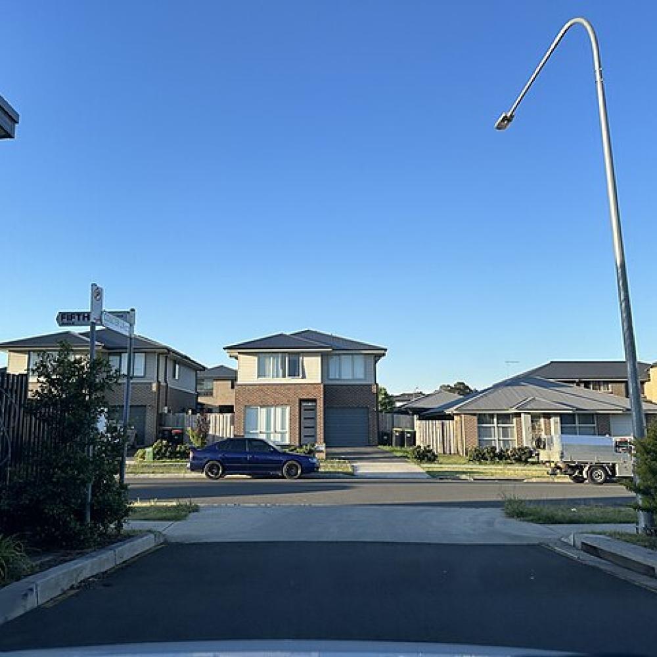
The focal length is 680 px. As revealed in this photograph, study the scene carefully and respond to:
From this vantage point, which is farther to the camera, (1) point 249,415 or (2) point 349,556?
(1) point 249,415

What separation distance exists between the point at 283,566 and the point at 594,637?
4.21 m

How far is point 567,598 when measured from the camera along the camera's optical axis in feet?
23.4

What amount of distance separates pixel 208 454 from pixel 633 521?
616 inches

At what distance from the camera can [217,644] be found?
383 centimetres

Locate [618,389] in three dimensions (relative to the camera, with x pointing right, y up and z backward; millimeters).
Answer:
(23477, -4919, -55344)

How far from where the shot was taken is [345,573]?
831 centimetres

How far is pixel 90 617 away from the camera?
6.20 metres

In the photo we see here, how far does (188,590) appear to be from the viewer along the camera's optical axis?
732cm

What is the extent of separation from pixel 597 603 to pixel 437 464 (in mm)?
24568

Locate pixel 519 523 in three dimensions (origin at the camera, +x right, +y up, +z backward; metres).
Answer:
(3.74, -3.83, -13.39)

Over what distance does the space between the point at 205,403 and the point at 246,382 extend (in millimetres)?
27764

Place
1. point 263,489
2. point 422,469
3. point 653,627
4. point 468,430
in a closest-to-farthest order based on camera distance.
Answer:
point 653,627 → point 263,489 → point 422,469 → point 468,430

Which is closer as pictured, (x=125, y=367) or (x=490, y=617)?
(x=490, y=617)

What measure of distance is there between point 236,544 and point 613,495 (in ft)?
47.0

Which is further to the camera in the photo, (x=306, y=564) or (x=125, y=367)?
(x=125, y=367)

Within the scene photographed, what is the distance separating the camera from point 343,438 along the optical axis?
39.3 m

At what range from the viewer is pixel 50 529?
874 centimetres

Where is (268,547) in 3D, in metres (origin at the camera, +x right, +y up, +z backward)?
(-0.91, -3.31, -10.34)

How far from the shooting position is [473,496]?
19.2 meters

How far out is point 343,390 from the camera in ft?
129

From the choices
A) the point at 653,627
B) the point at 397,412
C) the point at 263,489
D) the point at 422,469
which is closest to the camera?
the point at 653,627

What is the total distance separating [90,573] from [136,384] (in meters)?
32.5
